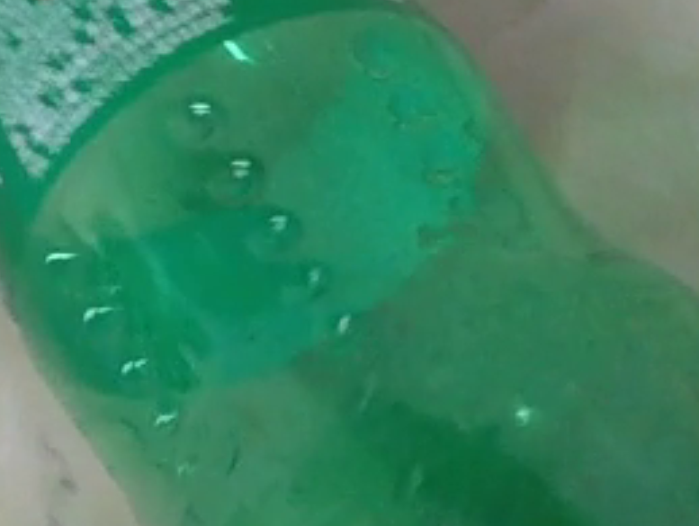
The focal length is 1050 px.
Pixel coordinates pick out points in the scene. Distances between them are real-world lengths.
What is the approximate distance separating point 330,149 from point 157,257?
0.019 meters

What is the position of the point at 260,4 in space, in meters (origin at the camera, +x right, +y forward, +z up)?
(-0.009, 0.105, 0.026)

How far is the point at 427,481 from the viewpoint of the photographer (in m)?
0.083

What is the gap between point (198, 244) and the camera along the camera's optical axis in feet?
0.315

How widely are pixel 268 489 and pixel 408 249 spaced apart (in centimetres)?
2.4

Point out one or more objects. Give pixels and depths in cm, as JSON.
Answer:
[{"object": "green bottle", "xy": [354, 414], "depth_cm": 8.6}]

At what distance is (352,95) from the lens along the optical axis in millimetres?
100

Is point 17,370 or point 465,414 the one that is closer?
point 465,414

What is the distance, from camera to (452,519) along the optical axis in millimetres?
82

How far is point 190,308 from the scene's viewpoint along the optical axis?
9.6cm

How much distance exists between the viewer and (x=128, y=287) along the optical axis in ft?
0.325

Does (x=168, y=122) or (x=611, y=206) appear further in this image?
(x=611, y=206)

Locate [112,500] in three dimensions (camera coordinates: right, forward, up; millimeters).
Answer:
(-36, 159, -36)

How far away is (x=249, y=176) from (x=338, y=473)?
29mm

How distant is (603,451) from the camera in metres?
0.081

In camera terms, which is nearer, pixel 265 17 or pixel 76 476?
pixel 265 17

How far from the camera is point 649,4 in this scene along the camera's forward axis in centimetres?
14.9
